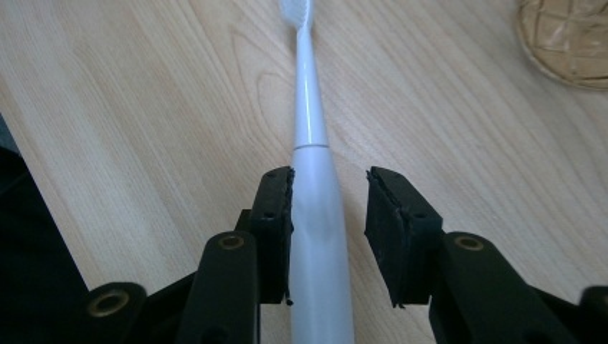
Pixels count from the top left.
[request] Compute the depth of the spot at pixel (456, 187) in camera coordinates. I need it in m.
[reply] 0.140 meters
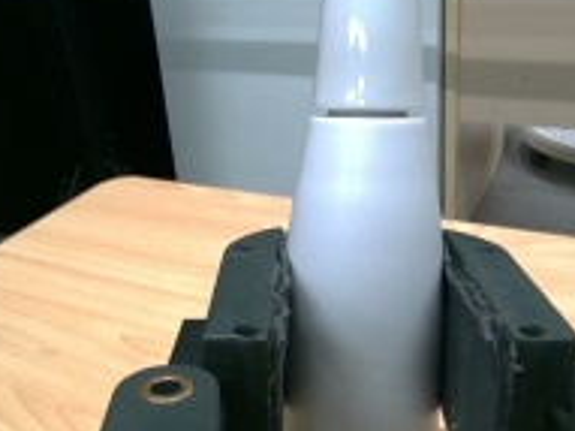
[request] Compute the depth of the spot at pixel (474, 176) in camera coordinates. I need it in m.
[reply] 1.662 meters
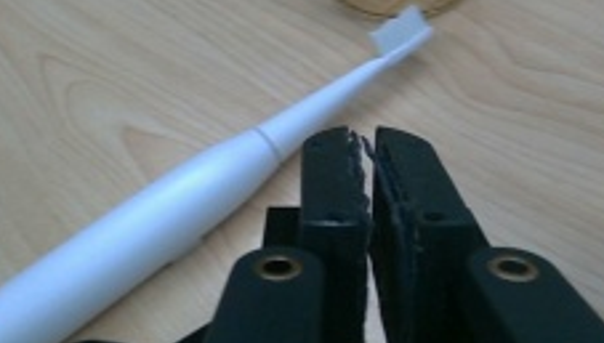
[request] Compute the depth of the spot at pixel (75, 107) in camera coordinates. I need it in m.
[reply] 0.247 meters
